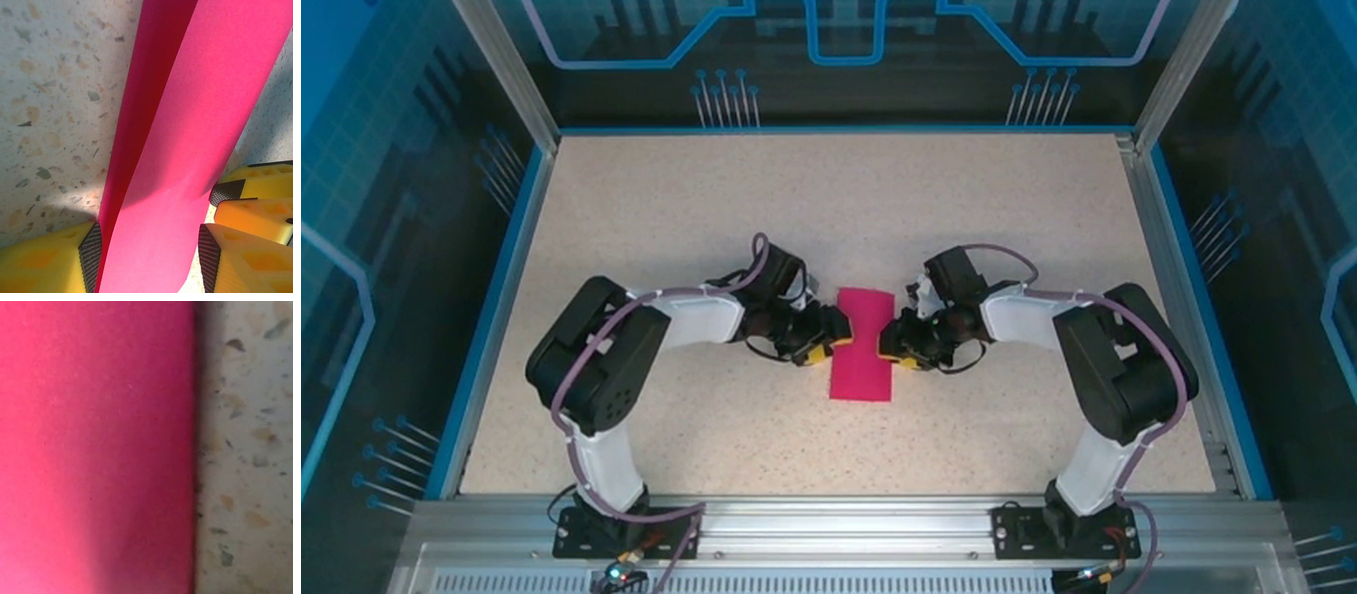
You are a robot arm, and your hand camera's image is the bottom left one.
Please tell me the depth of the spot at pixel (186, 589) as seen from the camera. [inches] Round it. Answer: 3 inches.
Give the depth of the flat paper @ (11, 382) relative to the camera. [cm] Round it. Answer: 9 centimetres.
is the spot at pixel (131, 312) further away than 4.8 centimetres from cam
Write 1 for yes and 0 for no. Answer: 1
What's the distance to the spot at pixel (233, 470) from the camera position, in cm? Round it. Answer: 7 centimetres.
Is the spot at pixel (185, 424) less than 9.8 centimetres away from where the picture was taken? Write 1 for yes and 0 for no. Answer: 1
